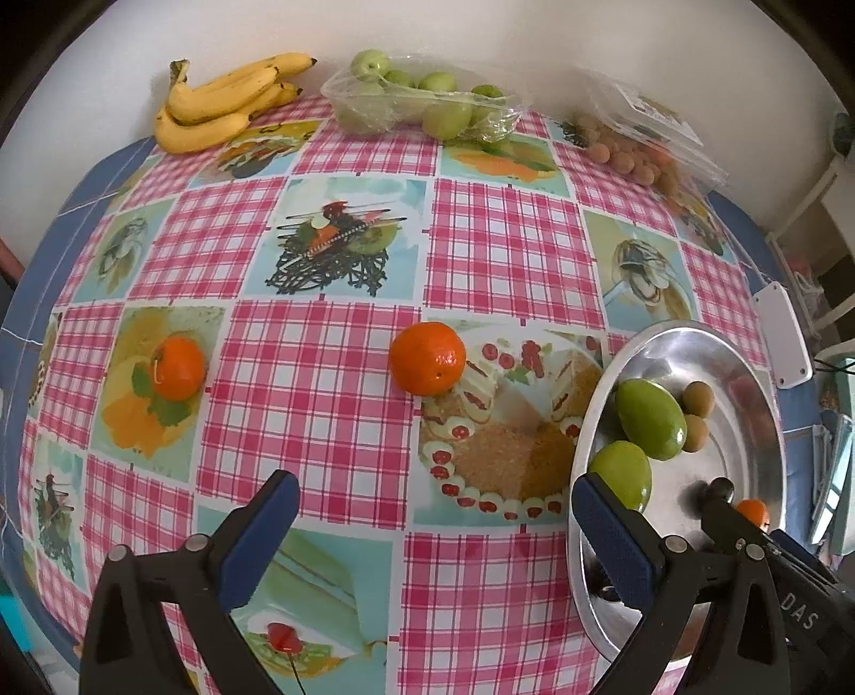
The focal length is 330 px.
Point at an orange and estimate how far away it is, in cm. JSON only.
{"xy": [428, 355], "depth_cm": 14.6}
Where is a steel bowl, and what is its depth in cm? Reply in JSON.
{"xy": [675, 353], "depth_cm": 17.8}
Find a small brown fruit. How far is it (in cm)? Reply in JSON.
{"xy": [699, 399], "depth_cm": 16.6}
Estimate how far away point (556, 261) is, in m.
0.21
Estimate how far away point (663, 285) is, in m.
0.22
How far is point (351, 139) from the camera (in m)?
0.24
